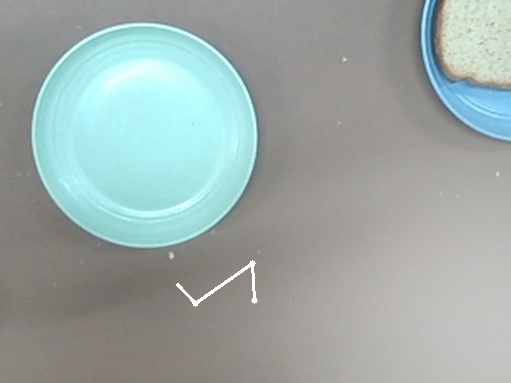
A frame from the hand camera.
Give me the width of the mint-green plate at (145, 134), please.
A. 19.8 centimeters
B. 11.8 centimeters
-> A
